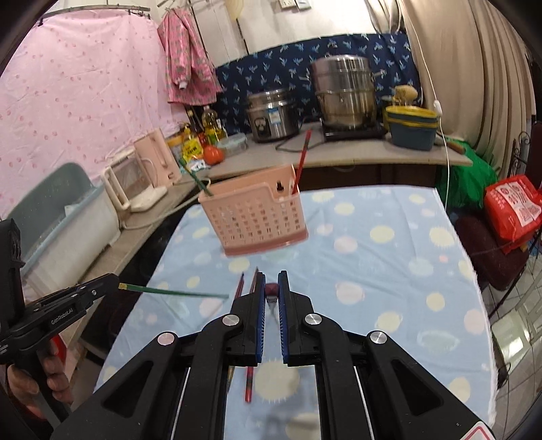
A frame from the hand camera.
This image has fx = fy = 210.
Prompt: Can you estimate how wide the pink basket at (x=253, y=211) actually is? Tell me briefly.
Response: 17.8 centimeters, roughly.

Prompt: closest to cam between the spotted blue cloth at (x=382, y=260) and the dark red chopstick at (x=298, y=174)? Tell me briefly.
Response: The spotted blue cloth, I think.

